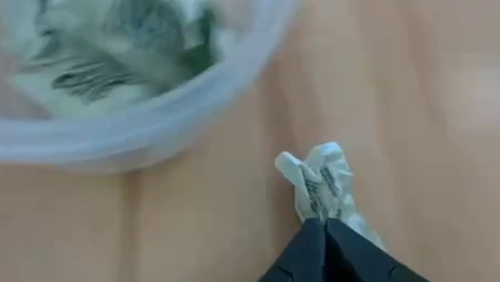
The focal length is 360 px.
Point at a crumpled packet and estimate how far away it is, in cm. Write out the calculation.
Location: (319, 180)
Edges: (298, 216), (353, 191)
Size in pixels = √((353 - 298)² + (216 - 191)²) = 60 px
True size ≈ 2.0 cm
Distance = focal length · true size / size in pixels = 360 · 2.0 / 60 = 12.0 cm
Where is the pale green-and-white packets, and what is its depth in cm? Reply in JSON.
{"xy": [118, 25], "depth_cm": 9.7}
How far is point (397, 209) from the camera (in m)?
0.123
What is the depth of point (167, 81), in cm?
9.7
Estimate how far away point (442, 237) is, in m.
0.122
